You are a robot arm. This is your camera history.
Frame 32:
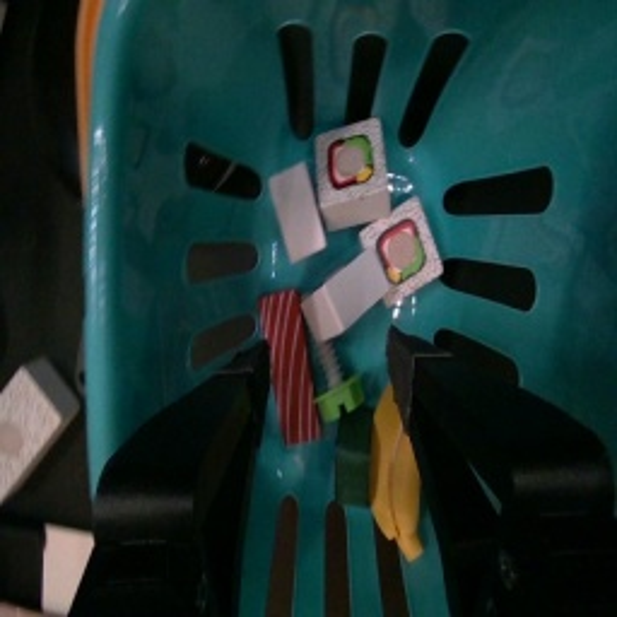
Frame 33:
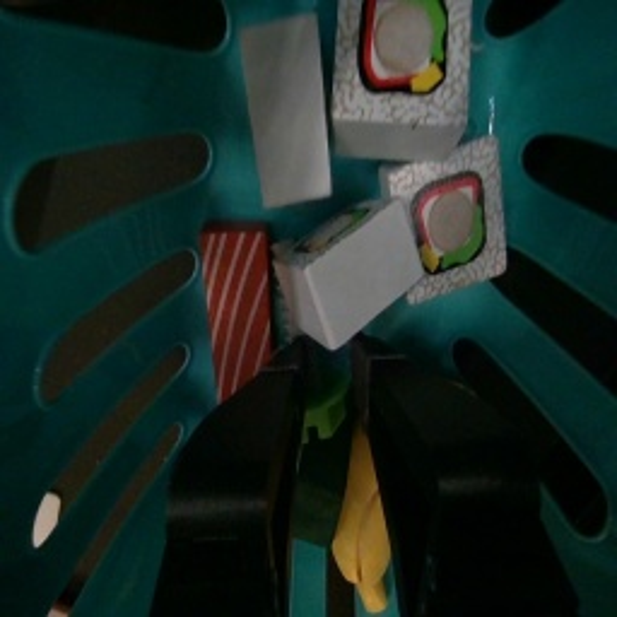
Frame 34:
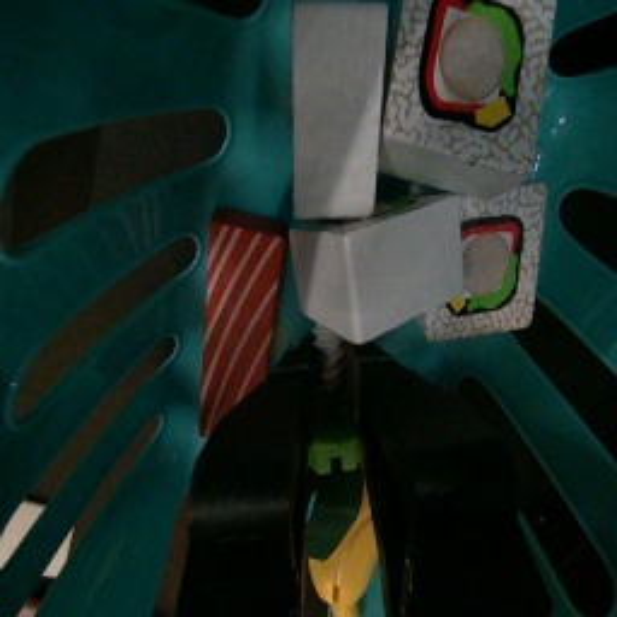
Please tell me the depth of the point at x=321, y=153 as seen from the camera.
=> approximately 10.4 cm
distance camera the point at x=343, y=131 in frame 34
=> approximately 10.2 cm
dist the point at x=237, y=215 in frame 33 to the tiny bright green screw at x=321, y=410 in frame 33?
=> approximately 6.7 cm
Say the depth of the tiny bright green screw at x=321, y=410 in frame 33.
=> approximately 14.2 cm
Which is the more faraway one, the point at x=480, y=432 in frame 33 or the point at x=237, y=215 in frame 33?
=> the point at x=237, y=215 in frame 33
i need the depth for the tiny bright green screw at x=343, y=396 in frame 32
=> approximately 22.6 cm
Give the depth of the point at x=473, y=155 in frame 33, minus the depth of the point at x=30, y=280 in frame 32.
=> -11.7 cm
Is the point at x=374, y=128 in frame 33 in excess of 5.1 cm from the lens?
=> yes
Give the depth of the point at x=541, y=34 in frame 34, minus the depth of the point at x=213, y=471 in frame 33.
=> 2.5 cm
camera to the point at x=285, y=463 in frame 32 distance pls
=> approximately 25.7 cm
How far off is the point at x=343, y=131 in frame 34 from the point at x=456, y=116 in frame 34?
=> approximately 3.1 cm
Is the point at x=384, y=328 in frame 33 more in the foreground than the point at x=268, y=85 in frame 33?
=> no
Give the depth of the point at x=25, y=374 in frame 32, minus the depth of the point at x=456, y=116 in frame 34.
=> 13.2 cm
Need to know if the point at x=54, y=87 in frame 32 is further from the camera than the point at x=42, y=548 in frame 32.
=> no
